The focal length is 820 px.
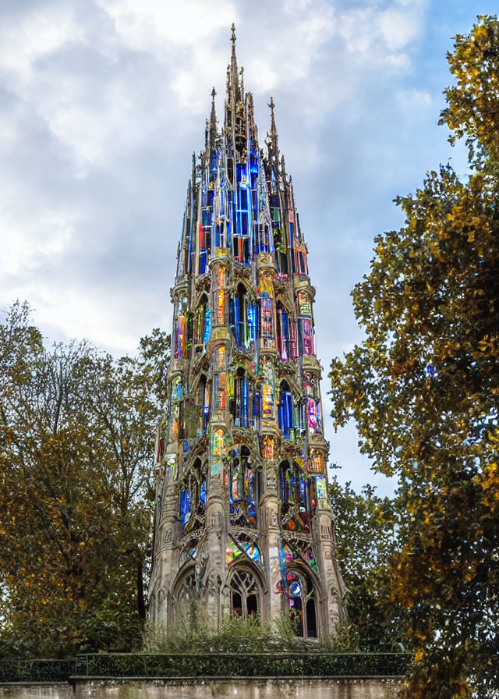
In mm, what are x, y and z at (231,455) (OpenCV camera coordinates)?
(-686, 4130, 31875)

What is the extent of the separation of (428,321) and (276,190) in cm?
2739

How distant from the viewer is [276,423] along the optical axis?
32906mm

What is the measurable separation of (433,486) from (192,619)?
1298 centimetres

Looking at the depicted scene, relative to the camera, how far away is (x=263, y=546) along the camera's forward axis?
30.0 meters

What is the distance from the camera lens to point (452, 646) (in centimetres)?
1389

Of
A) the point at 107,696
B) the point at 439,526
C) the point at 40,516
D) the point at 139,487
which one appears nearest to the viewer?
the point at 439,526

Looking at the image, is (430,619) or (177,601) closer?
(430,619)

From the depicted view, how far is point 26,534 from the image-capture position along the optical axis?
27.4 metres

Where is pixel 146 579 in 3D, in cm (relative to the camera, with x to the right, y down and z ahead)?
(-427, 957, 3397)

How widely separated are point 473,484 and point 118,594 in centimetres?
1928

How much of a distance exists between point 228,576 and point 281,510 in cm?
402

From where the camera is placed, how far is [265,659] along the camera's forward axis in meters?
21.1

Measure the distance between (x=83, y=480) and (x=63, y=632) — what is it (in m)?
5.94

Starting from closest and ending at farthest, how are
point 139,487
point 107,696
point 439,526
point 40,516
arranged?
1. point 439,526
2. point 107,696
3. point 40,516
4. point 139,487

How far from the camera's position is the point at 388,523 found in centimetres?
1523

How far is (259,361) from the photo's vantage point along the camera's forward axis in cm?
3416

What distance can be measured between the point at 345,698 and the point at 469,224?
41.2 feet

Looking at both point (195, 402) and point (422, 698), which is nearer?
point (422, 698)

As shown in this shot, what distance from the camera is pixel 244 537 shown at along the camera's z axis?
30.2m

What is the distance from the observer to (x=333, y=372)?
16.7 m

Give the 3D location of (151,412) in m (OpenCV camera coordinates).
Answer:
(-4.32, 2.77, 36.00)

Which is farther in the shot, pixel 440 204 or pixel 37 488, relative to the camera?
pixel 37 488
